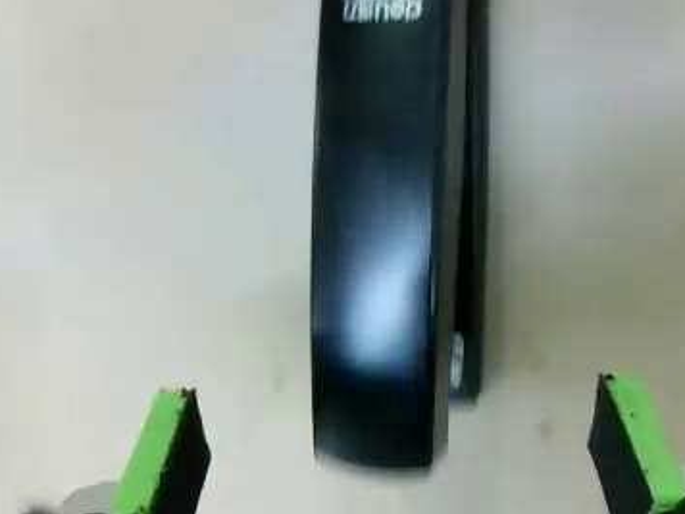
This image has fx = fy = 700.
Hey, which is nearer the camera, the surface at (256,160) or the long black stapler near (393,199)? The long black stapler near (393,199)
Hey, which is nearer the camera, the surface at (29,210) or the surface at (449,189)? The surface at (449,189)
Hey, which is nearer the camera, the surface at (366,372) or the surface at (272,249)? The surface at (366,372)
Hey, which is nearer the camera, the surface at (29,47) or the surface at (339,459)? The surface at (339,459)
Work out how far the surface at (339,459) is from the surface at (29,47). Roughly 16.2 cm
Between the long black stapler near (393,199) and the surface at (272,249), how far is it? Roughly 7.1 cm
